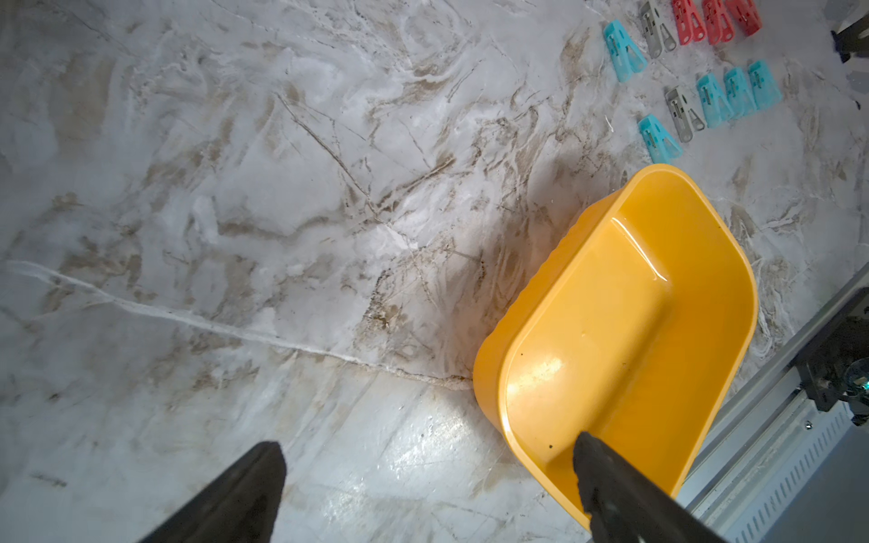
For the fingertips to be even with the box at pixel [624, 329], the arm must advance 18.0 centimeters.
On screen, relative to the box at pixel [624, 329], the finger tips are lower.
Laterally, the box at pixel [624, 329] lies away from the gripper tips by 18.7 centimeters right.
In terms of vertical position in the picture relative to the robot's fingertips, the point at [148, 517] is further down.
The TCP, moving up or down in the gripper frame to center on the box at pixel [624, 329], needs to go 8.2 centimeters down.
